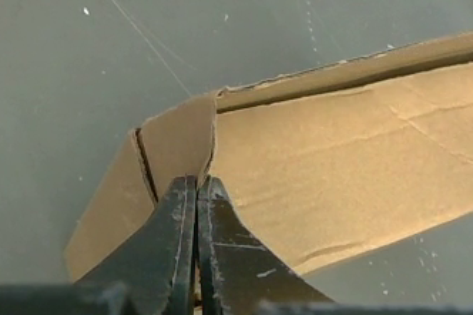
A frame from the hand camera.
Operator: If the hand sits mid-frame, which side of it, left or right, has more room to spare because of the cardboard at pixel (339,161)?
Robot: left
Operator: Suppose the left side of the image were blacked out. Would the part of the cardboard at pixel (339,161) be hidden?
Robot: no
